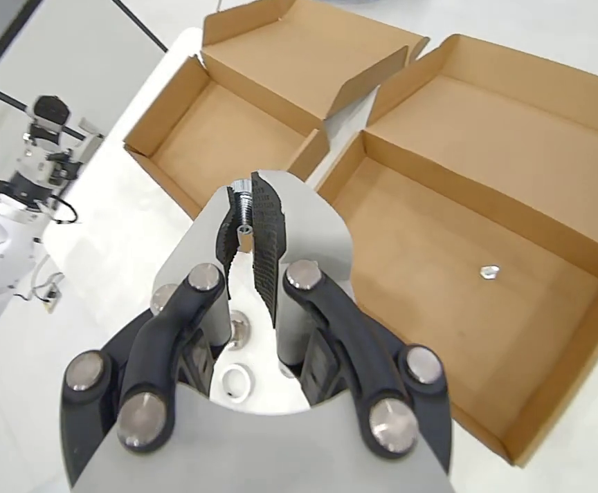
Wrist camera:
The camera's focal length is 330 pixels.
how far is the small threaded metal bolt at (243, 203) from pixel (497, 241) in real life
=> 38.4 cm
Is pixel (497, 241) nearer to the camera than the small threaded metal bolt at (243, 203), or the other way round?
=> the small threaded metal bolt at (243, 203)
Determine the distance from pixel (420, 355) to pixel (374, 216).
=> 39.9 cm
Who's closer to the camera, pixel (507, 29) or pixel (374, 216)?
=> pixel (374, 216)
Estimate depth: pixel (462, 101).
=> 46.1 cm
